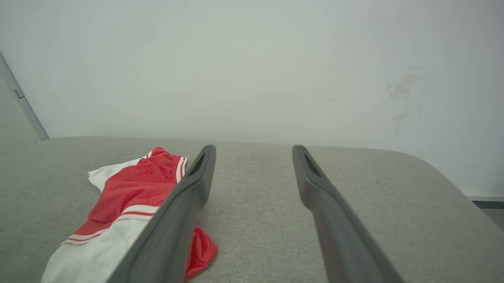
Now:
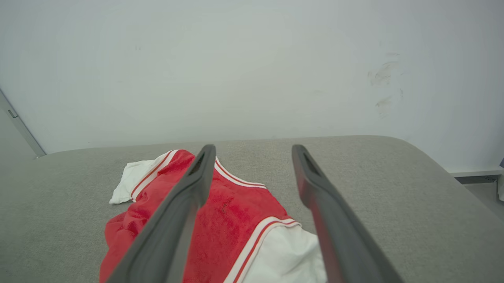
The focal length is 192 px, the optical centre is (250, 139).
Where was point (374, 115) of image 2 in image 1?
[389, 129]
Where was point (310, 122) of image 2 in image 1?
[321, 131]
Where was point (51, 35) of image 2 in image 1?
[65, 18]
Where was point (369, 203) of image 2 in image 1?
[388, 225]
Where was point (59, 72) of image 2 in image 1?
[70, 56]
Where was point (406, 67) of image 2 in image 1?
[428, 83]
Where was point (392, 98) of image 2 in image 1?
[409, 114]
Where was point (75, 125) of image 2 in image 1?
[81, 111]
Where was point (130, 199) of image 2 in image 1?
hidden
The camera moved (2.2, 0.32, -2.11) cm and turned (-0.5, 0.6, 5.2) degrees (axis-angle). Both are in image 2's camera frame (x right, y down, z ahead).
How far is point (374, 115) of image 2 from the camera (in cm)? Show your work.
Same point in image 1: (389, 129)
Lens distortion: small
Corrected for the turn = (389, 129) rotated by (0.5, -0.6, -5.2) degrees = (385, 115)
Parallax in x = 385 − 374 = 11 px
Pixels from centre = 385 − 250 = 135 px
Depth = (focal length × move right − pixels from centre × move ahead) ÷ parallax = (192 × 2.2 − 135 × (-2.11)) ÷ 11 = (422.4 − (-284.85)) ÷ 11 = 707.25 ÷ 11 = 64.3 cm
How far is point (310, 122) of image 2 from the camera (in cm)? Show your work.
Same point in image 1: (321, 131)
Lens distortion: small
Corrected for the turn = (321, 131) rotated by (0.5, -0.6, -5.2) degrees = (318, 123)
Parallax in x = 318 − 310 = 8 px, too small to triangulate
Depth ≈ 66.3 cm
